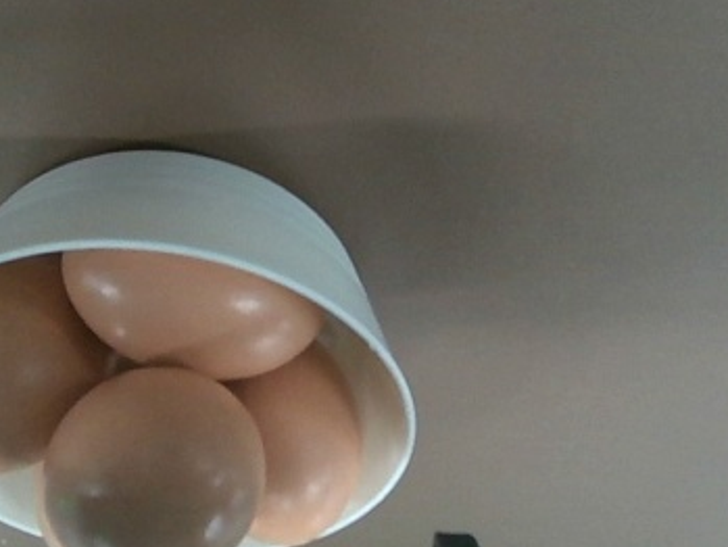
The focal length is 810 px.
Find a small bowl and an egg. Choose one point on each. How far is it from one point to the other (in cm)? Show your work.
Small bowl: pixel (159, 201), depth ≈ 15.8 cm
Egg: pixel (220, 320), depth ≈ 15.9 cm
Offset in the image plane ≈ 2.6 cm
Depth offset = 15.9 - 15.8 = 0.1 cm
Straight-line distance = √(offset in the image plane² + depth offset²) = √(2.6² + 0.1²) = 2.6 cm
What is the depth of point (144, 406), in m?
0.16
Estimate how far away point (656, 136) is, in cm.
17.8
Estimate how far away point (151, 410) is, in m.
0.16
